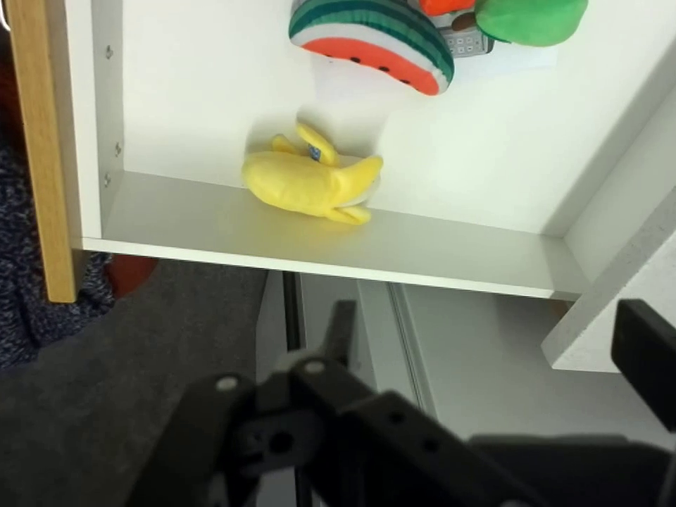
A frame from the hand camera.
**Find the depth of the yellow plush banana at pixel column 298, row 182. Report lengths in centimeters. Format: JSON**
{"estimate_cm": 44.5}

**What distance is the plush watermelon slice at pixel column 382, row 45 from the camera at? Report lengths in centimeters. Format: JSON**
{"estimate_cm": 35.4}

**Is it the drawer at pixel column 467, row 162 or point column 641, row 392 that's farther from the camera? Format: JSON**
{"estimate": "drawer at pixel column 467, row 162"}

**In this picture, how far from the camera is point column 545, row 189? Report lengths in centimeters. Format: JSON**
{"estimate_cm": 51.9}

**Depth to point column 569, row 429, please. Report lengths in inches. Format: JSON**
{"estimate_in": 19.7}

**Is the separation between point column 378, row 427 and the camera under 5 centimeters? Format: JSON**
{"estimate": false}

